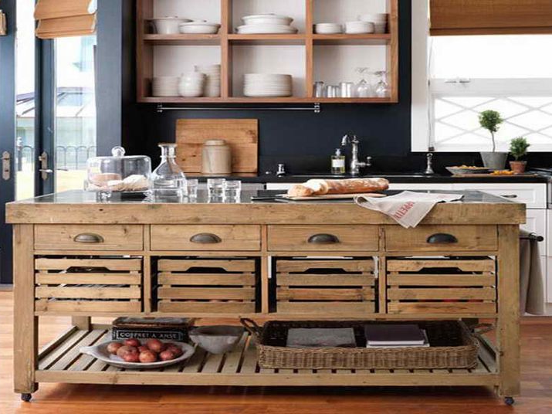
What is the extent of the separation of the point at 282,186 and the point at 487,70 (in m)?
1.90

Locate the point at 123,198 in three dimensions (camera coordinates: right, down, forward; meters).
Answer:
(-0.69, -0.04, 3.84)

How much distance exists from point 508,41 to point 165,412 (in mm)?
4201

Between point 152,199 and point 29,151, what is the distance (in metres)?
3.14

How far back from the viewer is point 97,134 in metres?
5.94

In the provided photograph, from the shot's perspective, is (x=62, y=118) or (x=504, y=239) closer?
(x=504, y=239)

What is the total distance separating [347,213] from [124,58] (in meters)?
2.93

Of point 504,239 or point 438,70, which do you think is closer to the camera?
point 504,239

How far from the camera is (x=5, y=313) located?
5592 millimetres

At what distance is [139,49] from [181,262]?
2.91 meters

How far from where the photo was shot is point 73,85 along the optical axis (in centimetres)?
664

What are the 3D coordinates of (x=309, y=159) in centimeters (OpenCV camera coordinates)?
(26, -37, 654)

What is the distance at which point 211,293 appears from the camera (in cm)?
364

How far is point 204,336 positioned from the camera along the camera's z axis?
12.9ft

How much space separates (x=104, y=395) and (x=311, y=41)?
3.24 metres

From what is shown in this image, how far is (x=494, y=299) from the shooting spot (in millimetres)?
3604

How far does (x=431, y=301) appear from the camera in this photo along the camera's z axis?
12.0 ft

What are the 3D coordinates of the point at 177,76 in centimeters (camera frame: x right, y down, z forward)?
(-73, -97, 636)

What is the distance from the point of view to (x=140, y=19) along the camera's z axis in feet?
20.2

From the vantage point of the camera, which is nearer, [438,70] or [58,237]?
[58,237]

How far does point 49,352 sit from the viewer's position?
3.98 m
